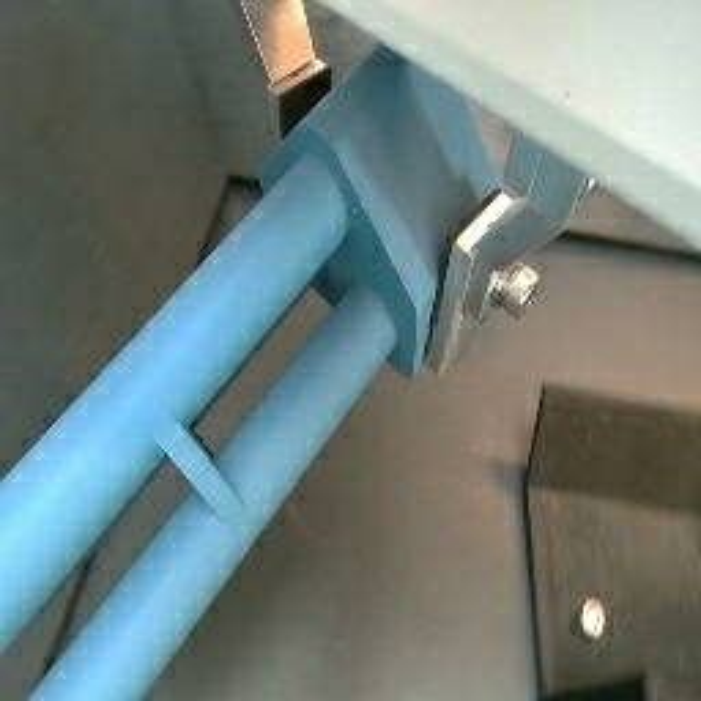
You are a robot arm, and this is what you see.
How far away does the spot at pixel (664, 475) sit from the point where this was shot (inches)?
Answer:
Maybe 8.3 in.
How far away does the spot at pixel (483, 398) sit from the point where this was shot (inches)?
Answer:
Maybe 9.8 in.
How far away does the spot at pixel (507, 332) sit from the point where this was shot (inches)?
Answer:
Maybe 10.6 in.
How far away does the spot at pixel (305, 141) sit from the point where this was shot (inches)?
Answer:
Maybe 4.7 in.
